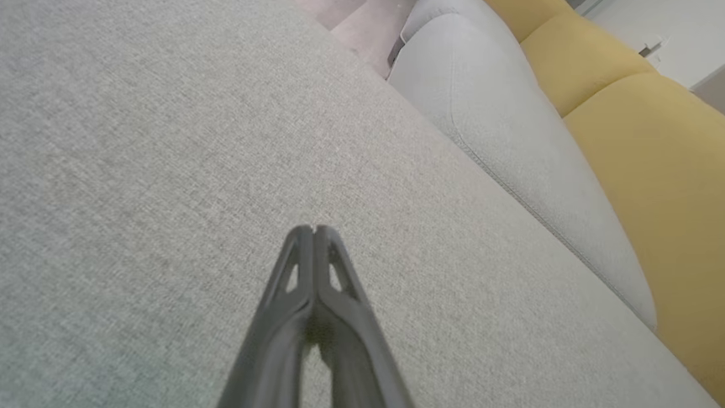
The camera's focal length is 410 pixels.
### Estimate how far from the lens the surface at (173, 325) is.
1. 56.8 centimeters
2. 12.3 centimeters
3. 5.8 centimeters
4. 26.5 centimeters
2

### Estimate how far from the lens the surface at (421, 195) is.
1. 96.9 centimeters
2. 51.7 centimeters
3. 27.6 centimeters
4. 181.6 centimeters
3

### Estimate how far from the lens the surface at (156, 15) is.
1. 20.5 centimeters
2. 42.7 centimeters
1

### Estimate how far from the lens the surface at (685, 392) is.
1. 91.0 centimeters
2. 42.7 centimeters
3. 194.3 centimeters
2

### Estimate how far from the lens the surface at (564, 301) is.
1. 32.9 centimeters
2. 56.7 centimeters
1

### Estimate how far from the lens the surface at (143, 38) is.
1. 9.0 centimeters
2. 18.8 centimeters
2

